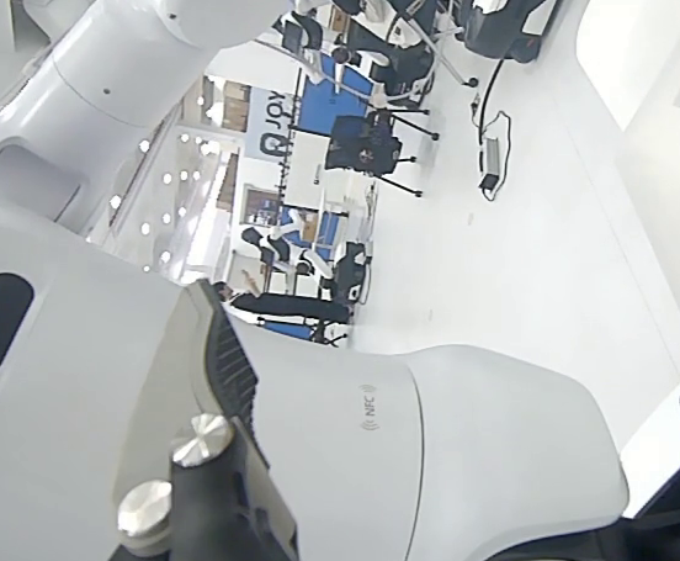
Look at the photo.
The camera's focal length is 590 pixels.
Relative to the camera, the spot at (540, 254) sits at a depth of 74.5 inches.
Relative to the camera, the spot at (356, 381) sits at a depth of 18.6 inches.
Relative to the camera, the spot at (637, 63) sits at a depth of 21.2 inches.
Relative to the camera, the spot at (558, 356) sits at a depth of 66.3 inches.
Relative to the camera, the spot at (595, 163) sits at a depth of 64.4 inches.
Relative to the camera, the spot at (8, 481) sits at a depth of 12.9 inches.
